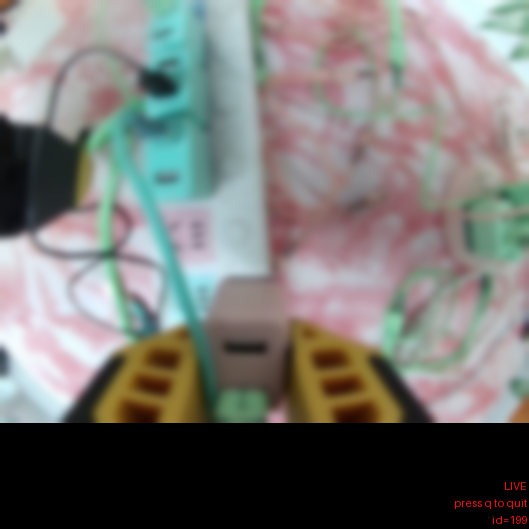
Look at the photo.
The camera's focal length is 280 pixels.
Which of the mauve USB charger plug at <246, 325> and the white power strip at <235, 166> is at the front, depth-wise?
mauve USB charger plug
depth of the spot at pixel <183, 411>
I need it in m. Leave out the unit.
0.042
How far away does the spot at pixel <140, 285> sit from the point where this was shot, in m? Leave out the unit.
0.201
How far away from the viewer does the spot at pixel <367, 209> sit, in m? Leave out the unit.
0.204
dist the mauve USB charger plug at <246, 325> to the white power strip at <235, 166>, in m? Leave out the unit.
0.113
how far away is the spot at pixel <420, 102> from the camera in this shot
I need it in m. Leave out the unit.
0.208
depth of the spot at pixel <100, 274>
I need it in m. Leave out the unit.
0.202
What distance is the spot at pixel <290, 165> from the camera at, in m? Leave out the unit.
0.205
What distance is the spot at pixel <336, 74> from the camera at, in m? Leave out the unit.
0.196
